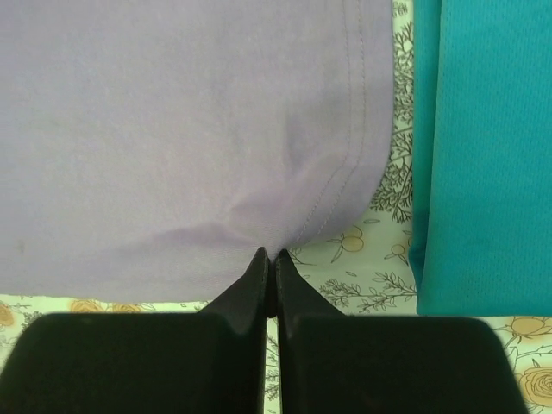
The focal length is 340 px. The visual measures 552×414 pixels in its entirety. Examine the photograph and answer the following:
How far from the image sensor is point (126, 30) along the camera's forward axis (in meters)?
0.17

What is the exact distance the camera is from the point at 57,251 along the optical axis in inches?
9.74

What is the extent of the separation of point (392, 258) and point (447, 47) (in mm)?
99

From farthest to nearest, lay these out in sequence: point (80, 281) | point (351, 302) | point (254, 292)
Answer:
point (80, 281) > point (351, 302) > point (254, 292)

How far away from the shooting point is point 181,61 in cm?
16.9

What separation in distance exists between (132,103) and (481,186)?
17.3 cm

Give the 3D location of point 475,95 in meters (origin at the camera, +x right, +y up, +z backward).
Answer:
(0.066, 0.038, -0.111)

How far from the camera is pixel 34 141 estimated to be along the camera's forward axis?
21.7cm

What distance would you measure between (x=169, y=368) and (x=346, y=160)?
0.14 metres

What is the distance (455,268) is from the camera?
5.09 inches

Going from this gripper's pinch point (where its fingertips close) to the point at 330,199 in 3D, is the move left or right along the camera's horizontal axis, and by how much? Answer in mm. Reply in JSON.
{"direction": "right", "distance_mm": 28}

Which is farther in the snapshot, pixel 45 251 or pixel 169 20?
pixel 45 251

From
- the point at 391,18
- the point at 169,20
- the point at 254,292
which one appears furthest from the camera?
the point at 169,20

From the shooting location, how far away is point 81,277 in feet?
0.82

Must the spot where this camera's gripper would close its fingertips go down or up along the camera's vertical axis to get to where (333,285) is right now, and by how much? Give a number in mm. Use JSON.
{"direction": "down", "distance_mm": 22}

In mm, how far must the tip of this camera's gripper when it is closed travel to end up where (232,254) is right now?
58

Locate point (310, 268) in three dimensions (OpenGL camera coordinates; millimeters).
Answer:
(19, -32, -188)

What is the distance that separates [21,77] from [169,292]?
0.16 m

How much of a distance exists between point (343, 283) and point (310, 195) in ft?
0.17

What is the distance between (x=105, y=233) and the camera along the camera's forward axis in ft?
0.74

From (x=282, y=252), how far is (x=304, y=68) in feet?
0.27

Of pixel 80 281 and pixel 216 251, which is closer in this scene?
pixel 216 251

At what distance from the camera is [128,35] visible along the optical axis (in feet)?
0.56

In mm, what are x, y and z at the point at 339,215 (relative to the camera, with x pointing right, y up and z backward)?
(31, -2, -169)

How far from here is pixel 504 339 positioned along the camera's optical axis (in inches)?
6.61

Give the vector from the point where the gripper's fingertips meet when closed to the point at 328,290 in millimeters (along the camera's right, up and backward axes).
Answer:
(30, -25, -40)
